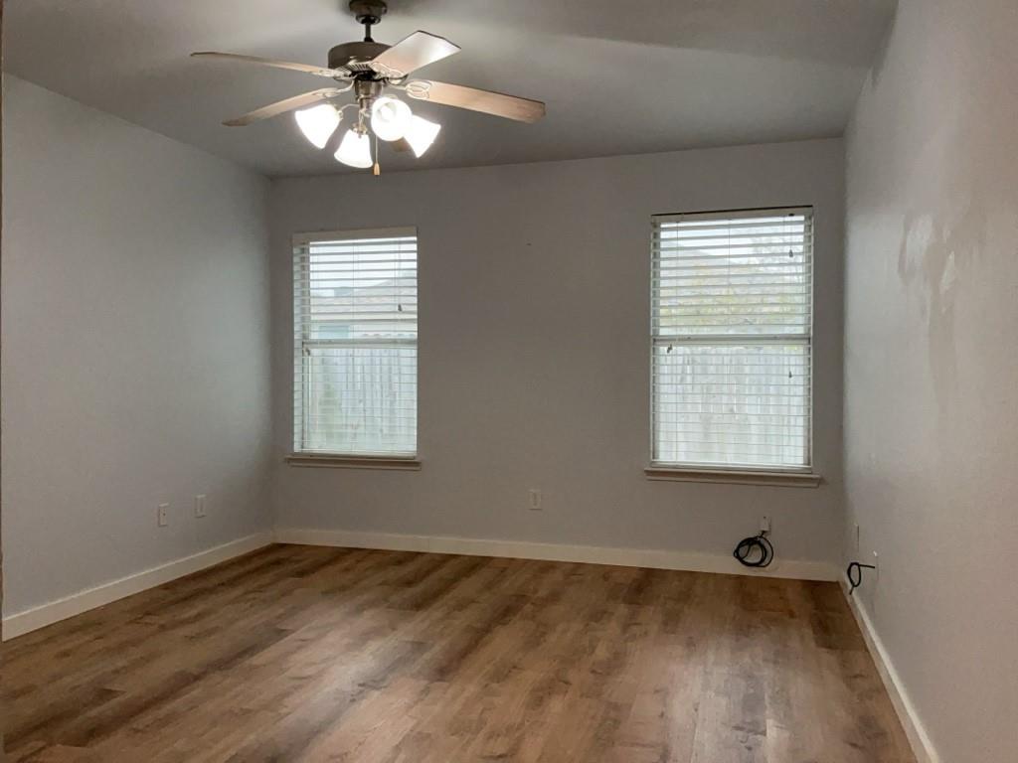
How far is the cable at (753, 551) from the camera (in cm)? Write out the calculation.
Opposite edges: (732, 552), (774, 552)
Real size ≈ 23.2 cm
Size in pixels = 774 − 732 = 42 px
Focal length ≈ 790 px
Depth = focal length × real size / size in pixels = 790 × 23.2 / 42 = 436.4 cm
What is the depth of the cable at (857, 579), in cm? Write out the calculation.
Opposite edges: (873, 564), (849, 592)
Real size ≈ 14.5 cm
Size in pixels = √((873 − 849)² + (592 − 564)²) = 37 px
Depth = focal length × real size / size in pixels = 790 × 14.5 / 37 = 309.6 cm
